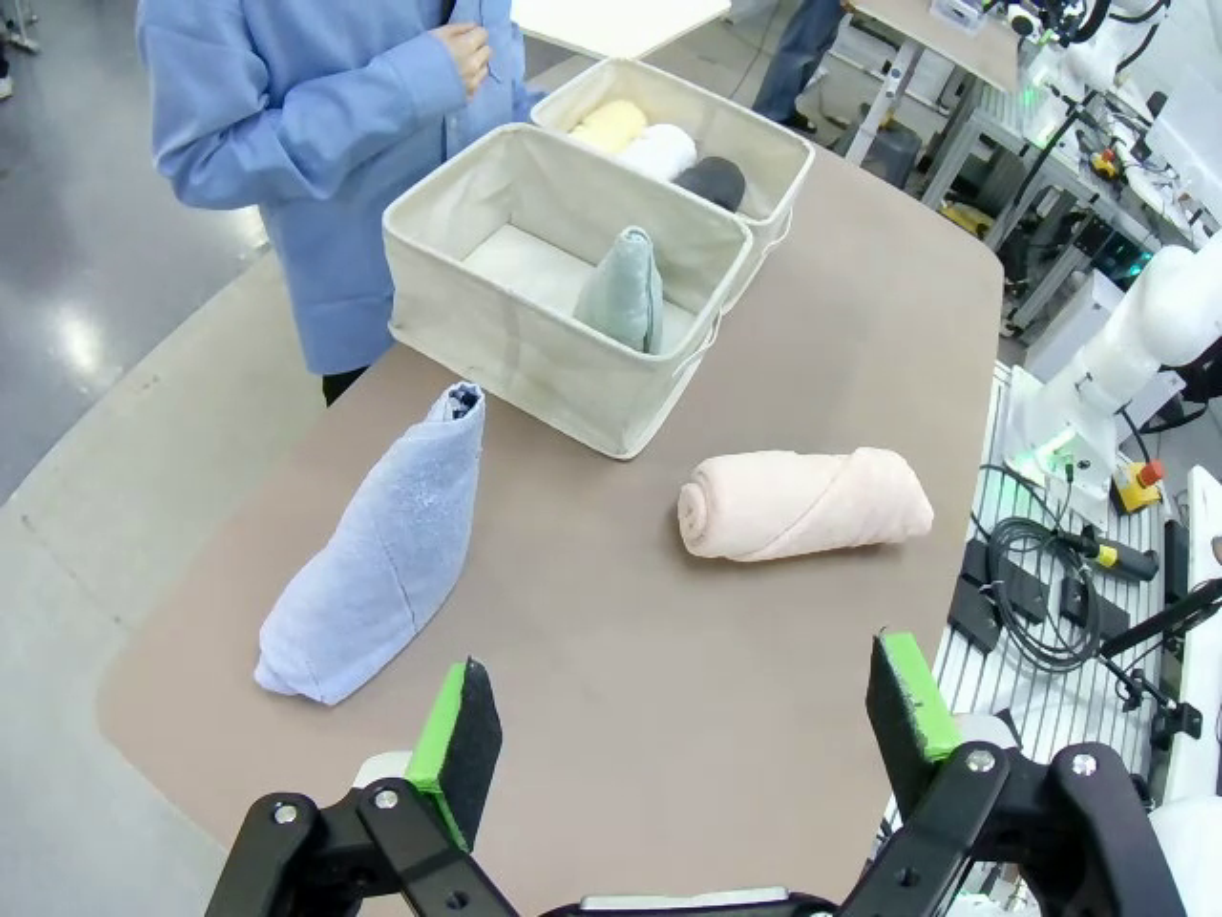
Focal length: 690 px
Set the gripper width for the pale pink rolled towel at (802, 505): how wide is it? Roughly is fine. Reply in plain English. Answer: Best guess: 9 cm.
Let me know the depth of the lavender-blue cone towel at (382, 556). Roughly is fine. Reply in plain English. Answer: About 42 cm.
How far does the camera sit from the pale pink rolled towel at (802, 505)? Roughly is fine. Reply in plain English. Answer: About 55 cm from the camera.
